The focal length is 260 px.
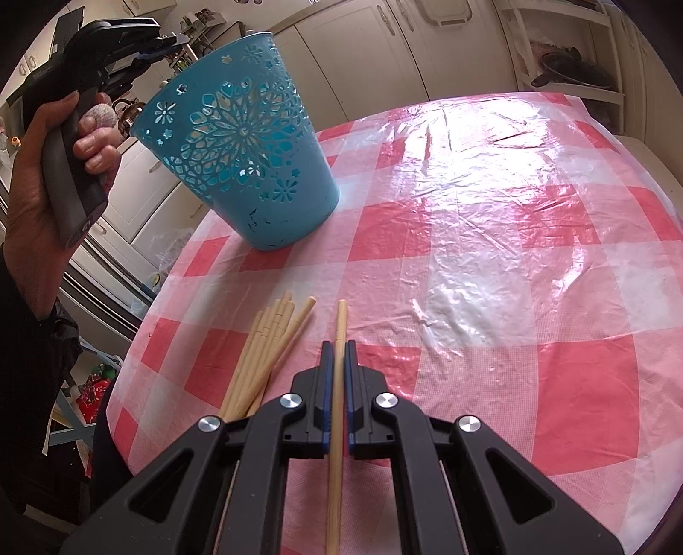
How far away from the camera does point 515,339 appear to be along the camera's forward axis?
96 millimetres

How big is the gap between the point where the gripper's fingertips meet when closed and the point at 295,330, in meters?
0.039

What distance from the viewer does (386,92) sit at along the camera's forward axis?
835 mm

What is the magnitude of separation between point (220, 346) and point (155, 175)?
1.249 meters

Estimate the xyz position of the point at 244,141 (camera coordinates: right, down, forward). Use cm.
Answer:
(-6.2, -9.2, 14.1)

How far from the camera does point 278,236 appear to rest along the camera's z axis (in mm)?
205

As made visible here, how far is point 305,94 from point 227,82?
1096 millimetres

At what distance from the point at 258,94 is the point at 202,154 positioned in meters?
0.053

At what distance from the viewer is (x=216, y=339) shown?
0.185 m

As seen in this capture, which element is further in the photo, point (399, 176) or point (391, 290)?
point (399, 176)

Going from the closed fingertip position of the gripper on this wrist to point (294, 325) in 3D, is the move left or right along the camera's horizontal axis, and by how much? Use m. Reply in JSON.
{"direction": "left", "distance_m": 0.029}

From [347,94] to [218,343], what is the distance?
1.112m

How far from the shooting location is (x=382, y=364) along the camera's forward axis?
12.1 cm

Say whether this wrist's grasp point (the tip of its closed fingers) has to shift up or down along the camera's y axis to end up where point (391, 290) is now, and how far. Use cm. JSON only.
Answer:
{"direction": "up", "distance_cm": 3.4}

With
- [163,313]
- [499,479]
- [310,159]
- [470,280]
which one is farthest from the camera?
[163,313]

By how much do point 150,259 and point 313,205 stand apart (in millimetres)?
1140

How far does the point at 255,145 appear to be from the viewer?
0.483 feet

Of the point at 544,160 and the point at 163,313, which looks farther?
the point at 163,313

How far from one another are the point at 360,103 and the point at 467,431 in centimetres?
117.6

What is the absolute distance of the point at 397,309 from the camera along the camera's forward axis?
135 millimetres

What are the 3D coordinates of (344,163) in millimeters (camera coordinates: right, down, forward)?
(3, -133, 263)

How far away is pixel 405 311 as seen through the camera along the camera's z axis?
0.435 feet

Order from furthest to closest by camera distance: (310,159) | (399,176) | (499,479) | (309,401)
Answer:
(399,176)
(310,159)
(309,401)
(499,479)

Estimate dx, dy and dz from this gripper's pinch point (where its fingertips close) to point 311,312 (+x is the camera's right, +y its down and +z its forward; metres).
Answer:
(-0.019, -0.020, 0.031)

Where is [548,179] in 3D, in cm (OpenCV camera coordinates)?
(14.9, -7.7, 13.3)

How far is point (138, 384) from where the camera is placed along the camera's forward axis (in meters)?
0.198
